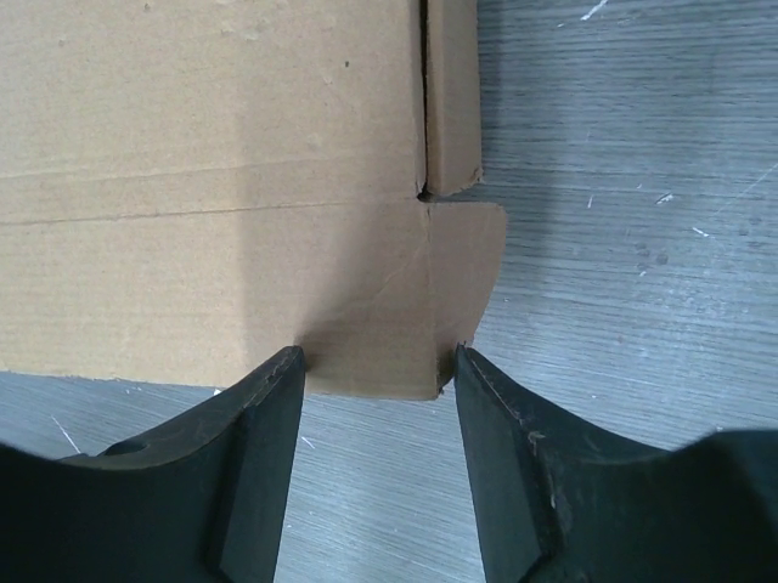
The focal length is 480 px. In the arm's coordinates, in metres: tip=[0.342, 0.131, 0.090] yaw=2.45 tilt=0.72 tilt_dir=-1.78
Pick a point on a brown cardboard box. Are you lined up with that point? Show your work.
Brown cardboard box: at (214, 160)
Where the gripper would land, going straight down: (375, 354)
Offset right in the picture: about -0.058 m
Offset up in the picture: about 0.059 m
Picture right, in the arm's axes = (cos(yaw), sin(yaw)) = (cos(2.45), sin(2.45)) = (-0.770, 0.638)
Picture up, in the arm's axes = (-sin(yaw), cos(yaw)) = (-0.638, -0.770)
Move = offset right * picture right + offset up * picture up = -0.058 * (-0.770, 0.638) + 0.059 * (-0.638, -0.770) = (0.007, -0.082) m
New position = tip + move = (0.342, 0.131) + (0.007, -0.082) = (0.349, 0.049) m
Distance to move = sqrt(0.007^2 + (-0.082)^2) = 0.082 m
Lined up (within 0.02 m)? 0.082 >= 0.02, so no
